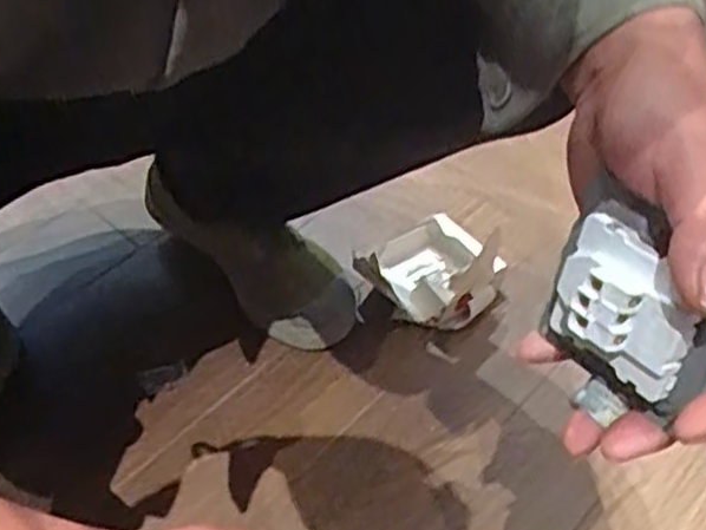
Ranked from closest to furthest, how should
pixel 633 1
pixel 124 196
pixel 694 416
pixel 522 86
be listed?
1. pixel 694 416
2. pixel 633 1
3. pixel 522 86
4. pixel 124 196

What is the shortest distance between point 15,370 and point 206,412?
0.585 ft

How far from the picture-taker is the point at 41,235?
38.64 inches

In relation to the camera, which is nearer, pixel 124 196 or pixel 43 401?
pixel 43 401

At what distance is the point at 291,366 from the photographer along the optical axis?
0.842 metres

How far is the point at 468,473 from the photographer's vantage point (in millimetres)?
756

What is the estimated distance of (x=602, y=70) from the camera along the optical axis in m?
0.368

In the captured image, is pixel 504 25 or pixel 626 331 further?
pixel 504 25

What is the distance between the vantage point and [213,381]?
82.5 centimetres

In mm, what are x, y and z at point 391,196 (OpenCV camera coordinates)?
(42, -76, 945)

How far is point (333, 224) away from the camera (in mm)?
958

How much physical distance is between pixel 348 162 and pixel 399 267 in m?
0.152

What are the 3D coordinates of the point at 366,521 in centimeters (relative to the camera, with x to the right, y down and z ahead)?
(1.2, 21.7, 72.1)

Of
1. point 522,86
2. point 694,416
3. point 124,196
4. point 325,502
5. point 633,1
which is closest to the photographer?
point 694,416

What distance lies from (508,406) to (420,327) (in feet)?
0.389

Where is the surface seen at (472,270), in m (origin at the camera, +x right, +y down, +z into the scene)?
(0.115, 0.006, 0.816)

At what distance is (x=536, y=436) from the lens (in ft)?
2.541

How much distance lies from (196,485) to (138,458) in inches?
2.25

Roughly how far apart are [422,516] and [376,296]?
251mm

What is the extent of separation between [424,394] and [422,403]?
0.011 m

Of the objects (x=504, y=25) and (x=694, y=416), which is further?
(x=504, y=25)

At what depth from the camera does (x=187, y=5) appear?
41.1 centimetres

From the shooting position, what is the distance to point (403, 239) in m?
0.913
